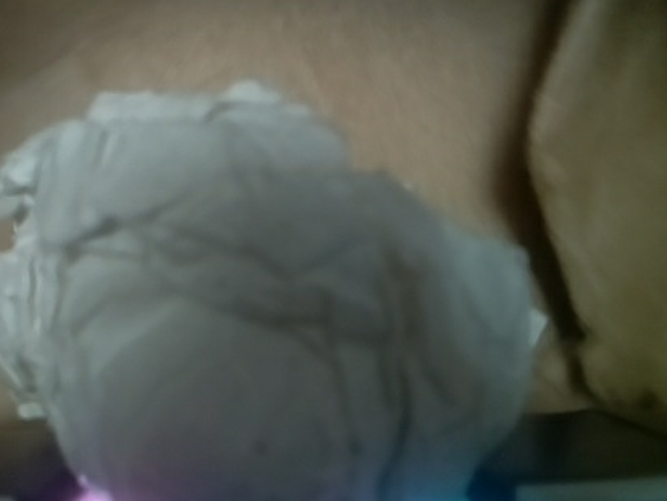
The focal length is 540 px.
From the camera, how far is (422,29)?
0.271 ft

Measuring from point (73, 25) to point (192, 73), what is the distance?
0.058 feet

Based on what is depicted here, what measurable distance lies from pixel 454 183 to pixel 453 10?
0.026 metres

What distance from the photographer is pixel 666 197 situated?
88 mm

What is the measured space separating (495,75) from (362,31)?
21mm

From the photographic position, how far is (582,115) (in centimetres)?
8.3

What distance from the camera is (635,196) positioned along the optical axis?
0.284ft

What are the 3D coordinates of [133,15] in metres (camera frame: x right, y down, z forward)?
(-0.028, -0.033, 0.072)

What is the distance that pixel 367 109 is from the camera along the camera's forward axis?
0.082 meters

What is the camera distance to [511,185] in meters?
0.086

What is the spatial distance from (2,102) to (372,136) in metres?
0.053

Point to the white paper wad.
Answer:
[252,399]

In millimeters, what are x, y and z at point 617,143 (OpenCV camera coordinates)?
(42, -16, 85)

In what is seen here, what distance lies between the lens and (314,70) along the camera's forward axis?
0.262 feet

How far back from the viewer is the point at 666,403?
0.090 metres
